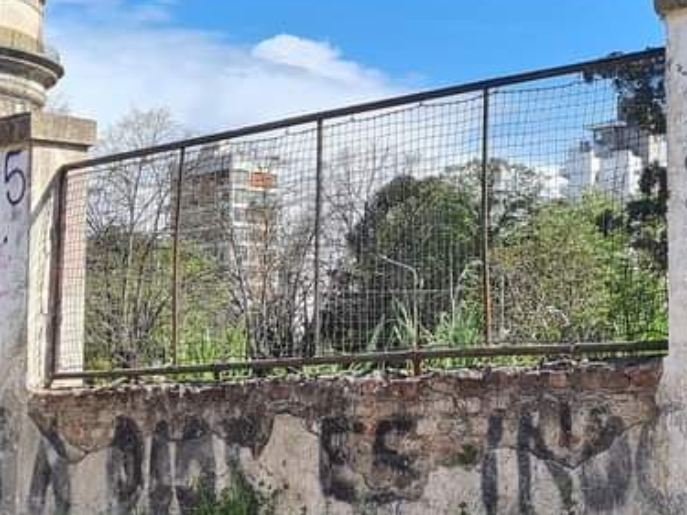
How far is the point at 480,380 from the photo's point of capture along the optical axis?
792 centimetres

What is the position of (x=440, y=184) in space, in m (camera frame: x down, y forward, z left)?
(-0.44, 8.73, -0.58)

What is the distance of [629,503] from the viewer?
7226 mm

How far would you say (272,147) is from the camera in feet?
31.8

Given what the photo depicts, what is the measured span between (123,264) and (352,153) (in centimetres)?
245

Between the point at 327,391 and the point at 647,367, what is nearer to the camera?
the point at 647,367

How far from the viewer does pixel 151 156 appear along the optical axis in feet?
34.3

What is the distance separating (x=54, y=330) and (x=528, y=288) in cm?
409

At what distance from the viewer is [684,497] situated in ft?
22.9

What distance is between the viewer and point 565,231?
324 inches

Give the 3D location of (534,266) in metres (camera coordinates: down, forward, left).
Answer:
(0.05, 8.33, -1.08)

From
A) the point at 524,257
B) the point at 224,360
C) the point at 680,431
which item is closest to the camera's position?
the point at 680,431

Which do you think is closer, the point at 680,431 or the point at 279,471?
the point at 680,431

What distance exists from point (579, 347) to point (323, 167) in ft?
7.61

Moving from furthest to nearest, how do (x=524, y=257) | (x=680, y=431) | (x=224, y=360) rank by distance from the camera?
(x=224, y=360)
(x=524, y=257)
(x=680, y=431)

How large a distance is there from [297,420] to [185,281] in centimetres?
186

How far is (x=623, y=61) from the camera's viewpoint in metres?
7.81

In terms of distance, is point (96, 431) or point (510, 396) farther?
point (96, 431)

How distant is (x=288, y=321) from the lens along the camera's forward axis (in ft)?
31.8

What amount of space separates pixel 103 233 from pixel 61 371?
3.53 ft

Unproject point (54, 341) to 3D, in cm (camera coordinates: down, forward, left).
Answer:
(62, 1087, 211)

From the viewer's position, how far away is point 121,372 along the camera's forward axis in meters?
10.3

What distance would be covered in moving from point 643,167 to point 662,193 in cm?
18
